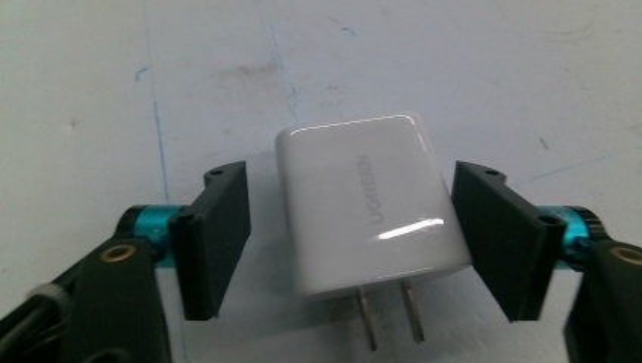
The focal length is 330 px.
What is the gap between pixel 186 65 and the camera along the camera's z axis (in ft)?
0.467

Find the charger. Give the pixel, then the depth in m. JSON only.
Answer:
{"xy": [371, 204], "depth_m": 0.087}

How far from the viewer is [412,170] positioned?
0.300 ft

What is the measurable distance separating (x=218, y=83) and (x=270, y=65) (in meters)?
0.023

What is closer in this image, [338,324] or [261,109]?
[338,324]

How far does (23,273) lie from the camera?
105 millimetres

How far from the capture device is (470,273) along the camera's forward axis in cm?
10.7

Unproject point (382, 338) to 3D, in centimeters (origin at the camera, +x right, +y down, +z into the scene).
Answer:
(1.8, 4.7, 9.9)

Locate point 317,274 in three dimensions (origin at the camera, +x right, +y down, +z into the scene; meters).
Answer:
(-0.001, 0.022, 0.079)

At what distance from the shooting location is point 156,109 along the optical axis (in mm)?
133

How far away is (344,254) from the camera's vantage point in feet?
0.265

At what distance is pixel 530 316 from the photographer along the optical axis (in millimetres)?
71

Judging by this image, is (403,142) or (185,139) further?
(185,139)

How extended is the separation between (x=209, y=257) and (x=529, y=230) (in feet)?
0.217

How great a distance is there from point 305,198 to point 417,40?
10.7 cm

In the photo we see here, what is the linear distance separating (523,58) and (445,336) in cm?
12.6

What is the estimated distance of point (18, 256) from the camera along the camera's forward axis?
107 millimetres

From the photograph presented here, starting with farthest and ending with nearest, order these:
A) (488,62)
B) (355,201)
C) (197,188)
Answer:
(488,62), (197,188), (355,201)
